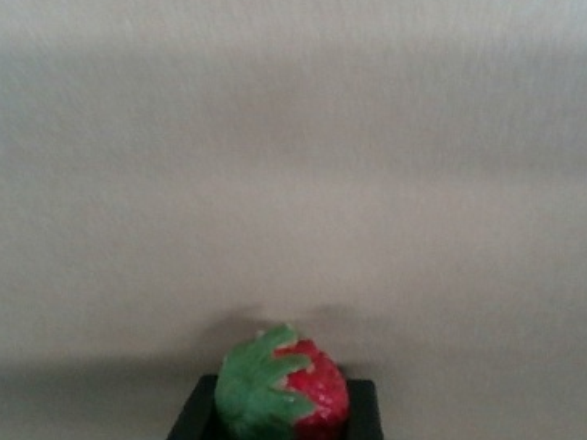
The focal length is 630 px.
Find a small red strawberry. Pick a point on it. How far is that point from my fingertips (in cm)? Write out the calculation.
Where the fingertips would meet: at (285, 438), depth ≈ 16.4 cm
Small red strawberry: at (283, 402), depth ≈ 13.3 cm
Ahead = object depth - fingertip depth = 13.3 - 16.4 = -3.1 cm
Right of the fingertips ≈ 0.2 cm
Down from the fingertips ≈ -2.0 cm
Distance = √(ahead² + right² + down²) = √((-3.1)² + 0.2² + (-2.0)²) = 3.7 cm
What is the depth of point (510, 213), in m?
0.151
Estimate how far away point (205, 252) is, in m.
0.150
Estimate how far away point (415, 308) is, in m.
0.156
